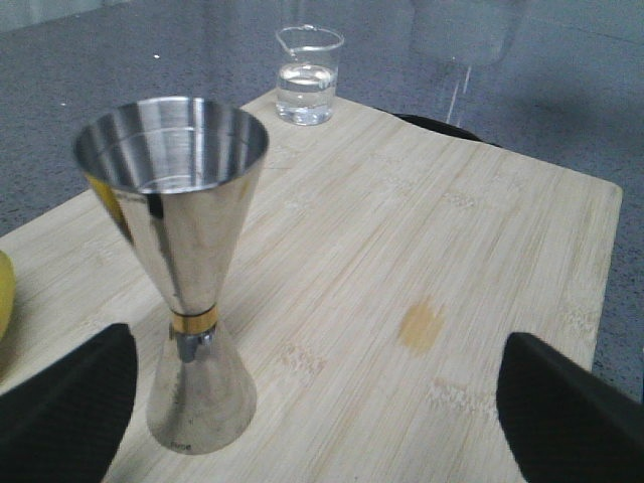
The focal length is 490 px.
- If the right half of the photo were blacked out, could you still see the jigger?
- yes
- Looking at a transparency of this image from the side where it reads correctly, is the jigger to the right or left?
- left
